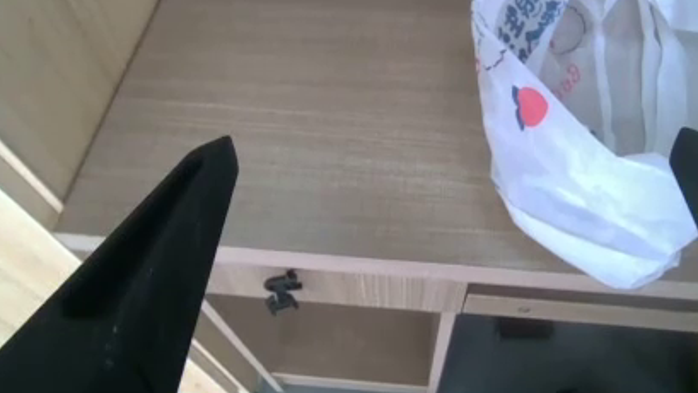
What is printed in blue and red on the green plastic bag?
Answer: The bag is white, not green; it has blue characters and a red, fruit-like shape.
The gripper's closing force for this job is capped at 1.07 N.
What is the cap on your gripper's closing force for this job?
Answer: My gripper's closing force is capped at 1.07 N.
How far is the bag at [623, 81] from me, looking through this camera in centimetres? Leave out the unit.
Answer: 47.4
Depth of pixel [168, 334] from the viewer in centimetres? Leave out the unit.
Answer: 9.7
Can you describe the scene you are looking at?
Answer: You are looking down at a wood-grain desk or shelf unit with a mostly bare top surface and open spaces beneath it. A white plastic bag with blue and red printing hangs partly over the front edge on the right, and a small black object sits on the front edge panel. Dark gripper fingers show at the left and right sides of the view.
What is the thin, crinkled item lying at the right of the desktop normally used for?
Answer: Carrying or holding items
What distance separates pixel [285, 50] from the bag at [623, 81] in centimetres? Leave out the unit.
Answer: 30.7
